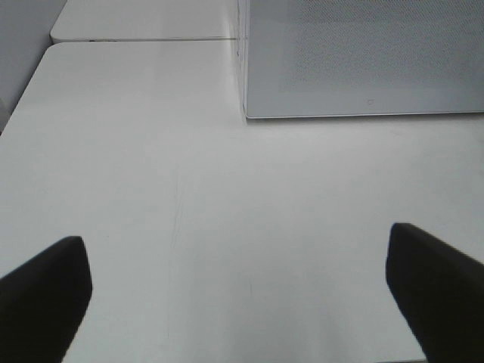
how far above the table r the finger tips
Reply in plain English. I'd estimate 26.2 cm.
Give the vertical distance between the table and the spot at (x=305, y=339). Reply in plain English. It's 0.0 cm up.
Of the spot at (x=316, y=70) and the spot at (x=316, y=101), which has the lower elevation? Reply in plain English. The spot at (x=316, y=101) is lower.
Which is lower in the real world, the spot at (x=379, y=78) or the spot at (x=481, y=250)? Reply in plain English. It's the spot at (x=481, y=250).
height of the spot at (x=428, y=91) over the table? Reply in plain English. Its height is 4.8 cm.
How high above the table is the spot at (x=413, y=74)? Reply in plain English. It's 7.7 cm up.
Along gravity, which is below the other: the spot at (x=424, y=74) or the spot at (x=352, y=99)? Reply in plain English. It's the spot at (x=352, y=99).
